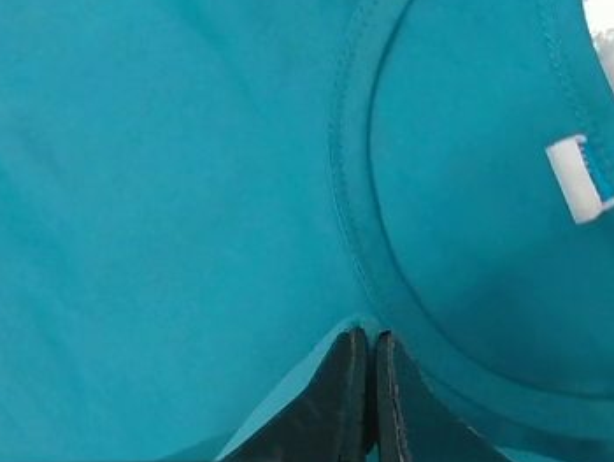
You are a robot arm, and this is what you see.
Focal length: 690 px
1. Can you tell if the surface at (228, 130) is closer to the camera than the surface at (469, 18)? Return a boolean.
false
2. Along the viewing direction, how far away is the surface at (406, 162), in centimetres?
23.3 cm
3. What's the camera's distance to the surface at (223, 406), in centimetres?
28.0 cm
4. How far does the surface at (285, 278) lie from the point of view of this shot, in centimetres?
25.9 cm
